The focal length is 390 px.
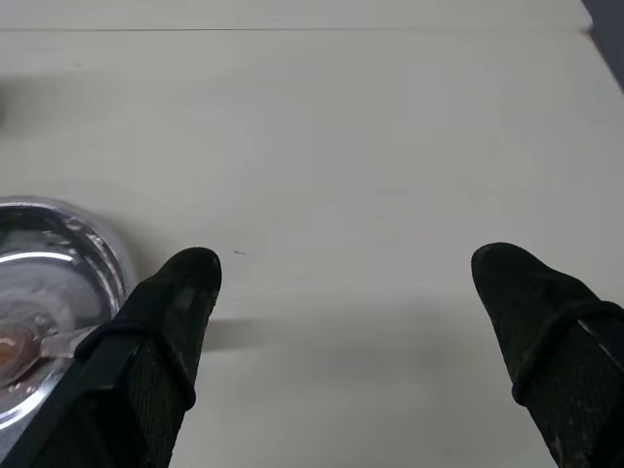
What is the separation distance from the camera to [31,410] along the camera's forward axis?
0.153 m

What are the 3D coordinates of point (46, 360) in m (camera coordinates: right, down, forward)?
(-0.113, 0.054, 0.165)

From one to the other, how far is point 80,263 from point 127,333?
0.138 m

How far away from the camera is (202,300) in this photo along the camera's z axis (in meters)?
0.086

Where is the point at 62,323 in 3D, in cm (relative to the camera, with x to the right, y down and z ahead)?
(-11.0, 4.0, 17.1)

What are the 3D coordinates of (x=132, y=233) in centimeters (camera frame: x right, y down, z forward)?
(-9.3, -0.1, 20.4)

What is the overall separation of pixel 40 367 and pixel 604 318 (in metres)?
0.196

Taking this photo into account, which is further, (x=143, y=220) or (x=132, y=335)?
(x=143, y=220)

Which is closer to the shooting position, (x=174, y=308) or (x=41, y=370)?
(x=174, y=308)

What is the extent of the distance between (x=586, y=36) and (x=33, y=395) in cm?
44.2

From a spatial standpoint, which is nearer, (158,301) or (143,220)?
(158,301)

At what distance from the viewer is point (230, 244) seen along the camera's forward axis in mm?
198

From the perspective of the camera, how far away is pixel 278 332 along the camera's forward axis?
14.8 cm

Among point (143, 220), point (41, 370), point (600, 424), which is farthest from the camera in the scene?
point (143, 220)

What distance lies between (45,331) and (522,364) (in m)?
0.185

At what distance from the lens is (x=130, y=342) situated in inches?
2.43

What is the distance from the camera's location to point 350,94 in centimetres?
26.9

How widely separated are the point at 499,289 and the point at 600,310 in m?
0.025

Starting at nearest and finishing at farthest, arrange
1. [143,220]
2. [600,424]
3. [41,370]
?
1. [600,424]
2. [41,370]
3. [143,220]

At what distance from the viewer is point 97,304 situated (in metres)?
0.178

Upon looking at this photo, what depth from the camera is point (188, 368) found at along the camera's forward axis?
7.4cm

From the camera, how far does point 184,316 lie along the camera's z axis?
0.074 meters
